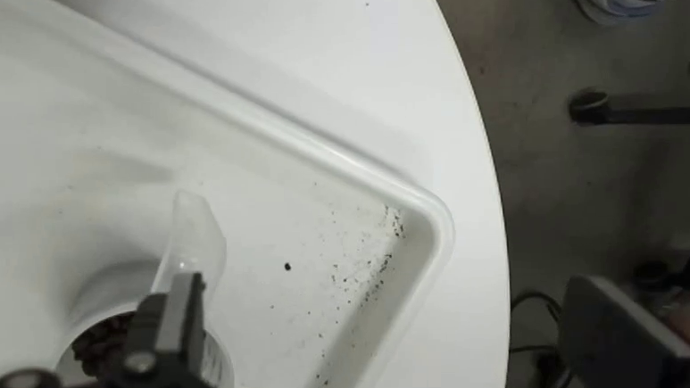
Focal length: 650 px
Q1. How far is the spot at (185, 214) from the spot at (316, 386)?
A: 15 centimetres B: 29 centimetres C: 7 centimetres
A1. A

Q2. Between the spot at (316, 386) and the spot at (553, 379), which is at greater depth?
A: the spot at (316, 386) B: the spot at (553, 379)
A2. B

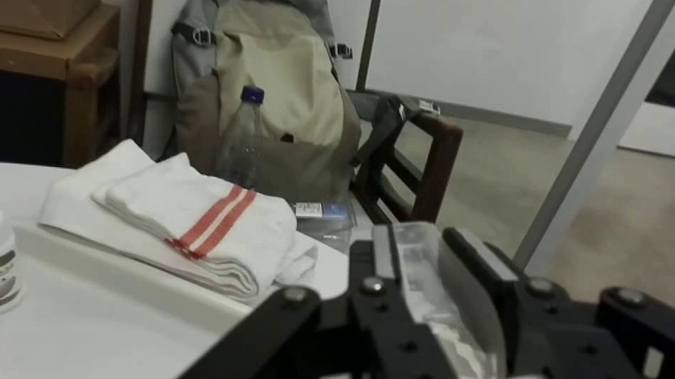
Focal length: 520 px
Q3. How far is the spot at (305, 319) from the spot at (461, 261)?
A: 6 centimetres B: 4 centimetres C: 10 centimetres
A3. A

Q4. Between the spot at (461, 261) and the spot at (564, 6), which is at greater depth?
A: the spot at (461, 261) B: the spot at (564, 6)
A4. B

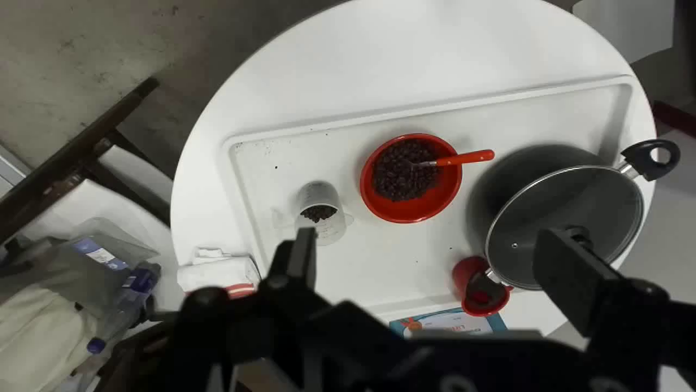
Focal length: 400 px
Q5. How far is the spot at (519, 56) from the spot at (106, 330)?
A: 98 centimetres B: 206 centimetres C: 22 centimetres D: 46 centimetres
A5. A

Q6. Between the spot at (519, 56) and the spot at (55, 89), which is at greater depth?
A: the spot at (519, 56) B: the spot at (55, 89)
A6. B

